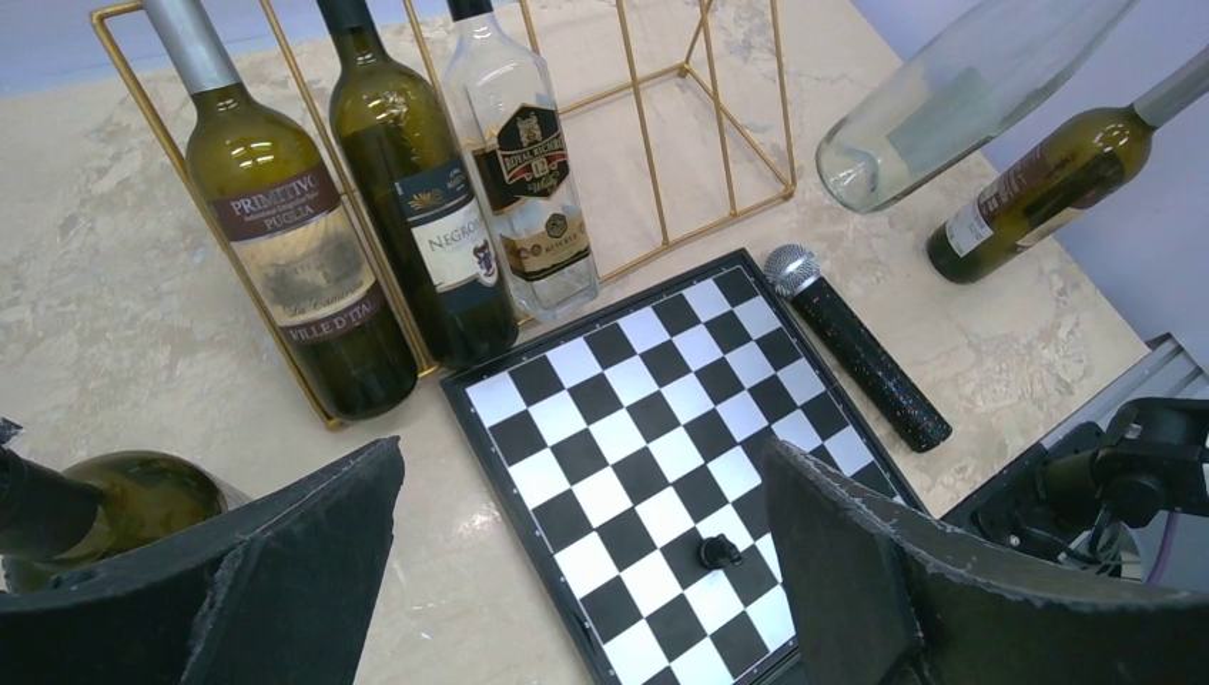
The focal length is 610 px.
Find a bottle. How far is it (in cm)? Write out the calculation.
Position in the image: (258, 170)
Opposite edges: (222, 230), (327, 170)
Apparent size = √((327 − 222)² + (230 − 170)²) = 121 px
True size ≈ 6.9 cm
Distance from the camera = focal length × true size ÷ apparent size = 610 × 6.9 ÷ 121 = 34.8 cm
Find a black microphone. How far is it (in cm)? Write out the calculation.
Position in the image: (791, 267)
Opposite edges: (775, 249), (934, 447)
Apparent size = √((934 − 775)² + (447 − 249)²) = 254 px
True size ≈ 23.0 cm
Distance from the camera = focal length × true size ÷ apparent size = 610 × 23.0 ÷ 254 = 55.2 cm
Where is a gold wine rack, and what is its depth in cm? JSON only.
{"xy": [682, 70], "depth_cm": 70.6}
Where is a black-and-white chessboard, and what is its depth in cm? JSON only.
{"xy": [623, 414], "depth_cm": 50.0}
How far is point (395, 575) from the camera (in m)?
0.433
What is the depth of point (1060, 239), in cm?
75.5
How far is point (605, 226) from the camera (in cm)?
59.5
